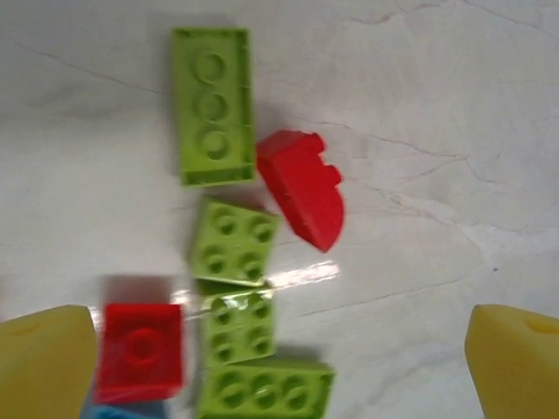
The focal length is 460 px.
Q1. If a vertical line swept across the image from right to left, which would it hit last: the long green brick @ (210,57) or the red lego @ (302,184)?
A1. The long green brick

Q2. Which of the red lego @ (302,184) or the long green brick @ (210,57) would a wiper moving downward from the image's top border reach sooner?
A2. The long green brick

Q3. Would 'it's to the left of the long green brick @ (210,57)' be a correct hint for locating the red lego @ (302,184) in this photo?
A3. No

